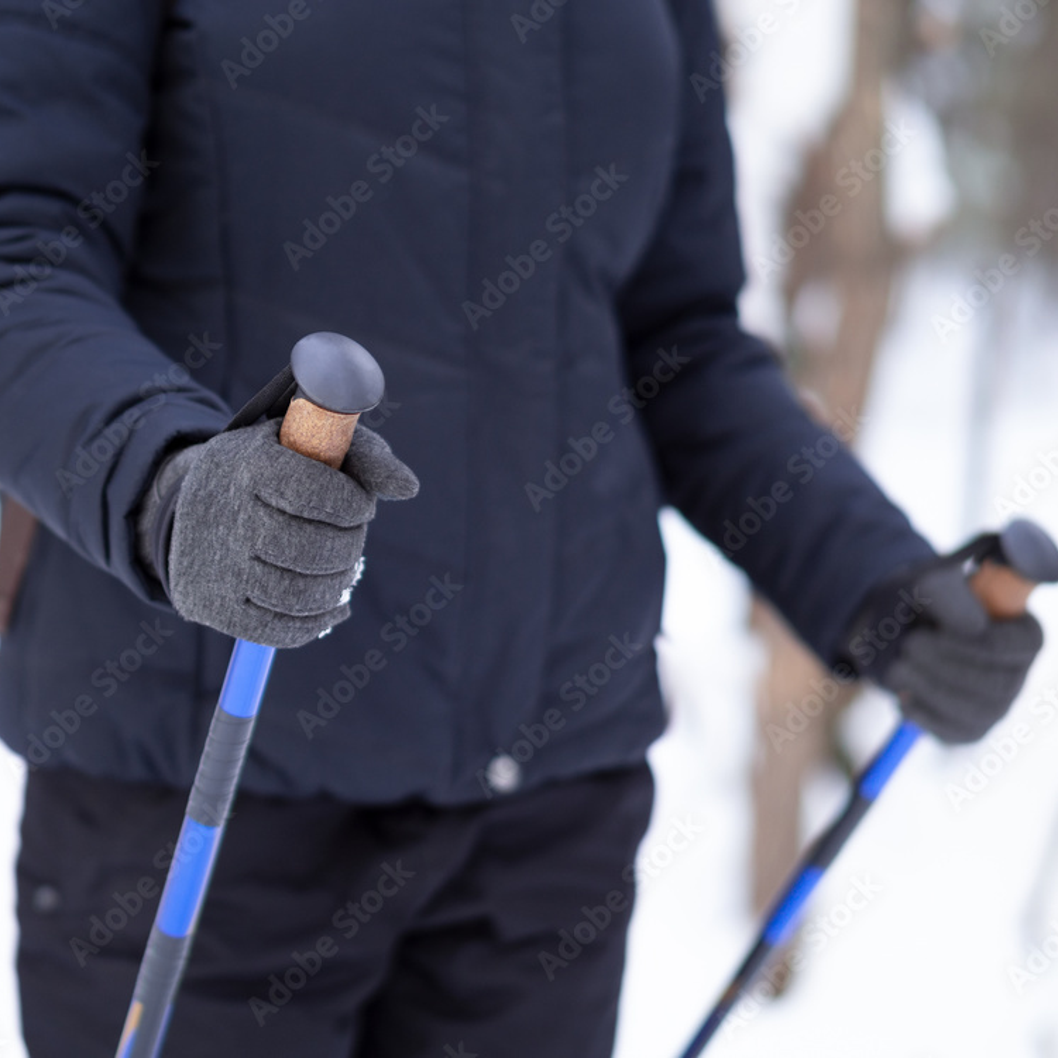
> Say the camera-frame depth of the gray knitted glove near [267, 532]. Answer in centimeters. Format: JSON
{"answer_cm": 87.2}
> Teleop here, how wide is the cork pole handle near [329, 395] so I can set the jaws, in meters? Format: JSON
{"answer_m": 0.038}
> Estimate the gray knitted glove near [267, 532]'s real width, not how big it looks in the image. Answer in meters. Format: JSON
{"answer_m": 0.104}
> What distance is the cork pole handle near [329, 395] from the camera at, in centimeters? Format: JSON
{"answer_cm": 85.0}
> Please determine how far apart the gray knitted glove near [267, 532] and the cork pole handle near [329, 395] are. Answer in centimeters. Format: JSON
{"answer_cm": 7.2}
